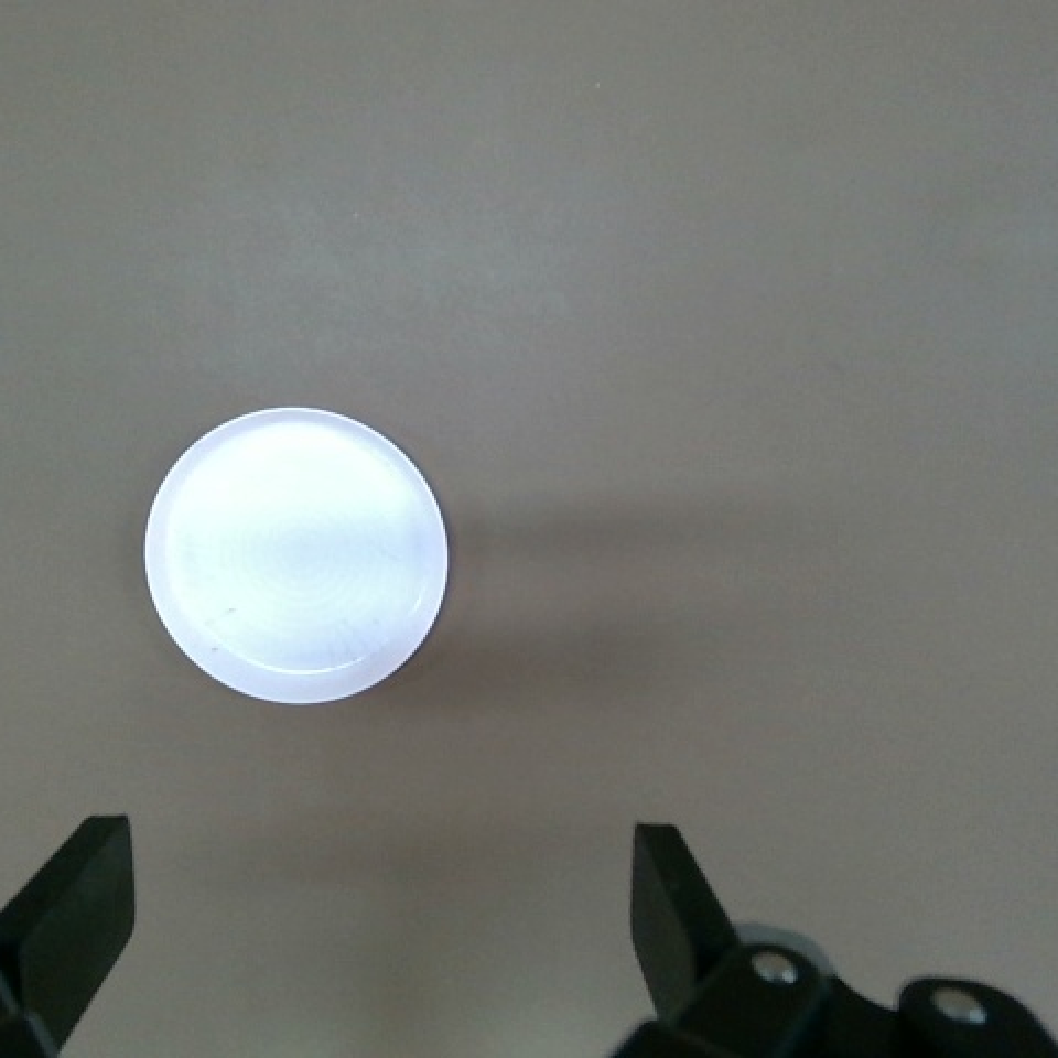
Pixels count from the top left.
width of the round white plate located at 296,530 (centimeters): 18.4
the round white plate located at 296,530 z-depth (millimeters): 532
